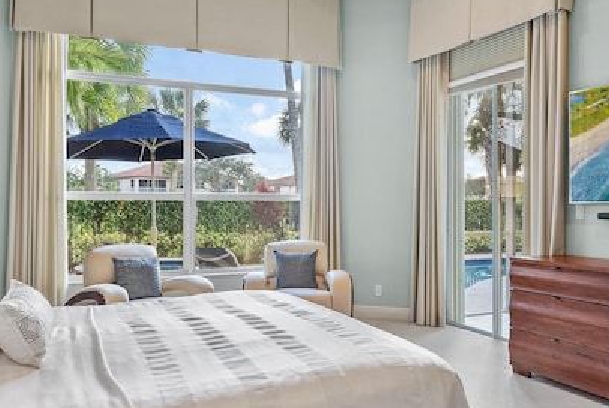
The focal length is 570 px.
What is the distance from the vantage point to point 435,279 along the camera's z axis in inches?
210

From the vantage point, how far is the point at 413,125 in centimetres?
566

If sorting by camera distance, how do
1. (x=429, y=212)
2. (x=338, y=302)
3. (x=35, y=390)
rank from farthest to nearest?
(x=429, y=212) > (x=338, y=302) > (x=35, y=390)

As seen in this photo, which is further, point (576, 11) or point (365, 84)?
point (365, 84)

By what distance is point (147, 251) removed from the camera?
15.2 feet

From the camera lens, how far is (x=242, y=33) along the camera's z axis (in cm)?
530

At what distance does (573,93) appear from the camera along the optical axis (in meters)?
3.84

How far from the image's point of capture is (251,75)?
5.69 metres

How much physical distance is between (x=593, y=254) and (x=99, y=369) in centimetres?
330

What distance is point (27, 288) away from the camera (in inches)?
96.0

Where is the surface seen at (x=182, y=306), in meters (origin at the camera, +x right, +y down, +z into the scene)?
(-0.60, 0.51, 2.84)

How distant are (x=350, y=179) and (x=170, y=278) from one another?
6.75 ft

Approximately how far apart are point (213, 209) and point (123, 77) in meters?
1.43

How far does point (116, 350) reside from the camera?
2.02 meters

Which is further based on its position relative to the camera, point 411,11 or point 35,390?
point 411,11

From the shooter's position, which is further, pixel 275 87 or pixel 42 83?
pixel 275 87

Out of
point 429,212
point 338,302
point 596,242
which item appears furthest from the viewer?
point 429,212

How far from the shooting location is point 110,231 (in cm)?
513

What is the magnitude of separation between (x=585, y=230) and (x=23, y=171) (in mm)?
4245

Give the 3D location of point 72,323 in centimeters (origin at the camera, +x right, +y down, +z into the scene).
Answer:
(-100, 52, 251)

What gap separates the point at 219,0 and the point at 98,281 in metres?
2.68

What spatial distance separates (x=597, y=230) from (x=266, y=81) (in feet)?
11.2

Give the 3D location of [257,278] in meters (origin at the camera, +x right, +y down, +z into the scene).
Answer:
(-0.39, 0.63, 4.83)
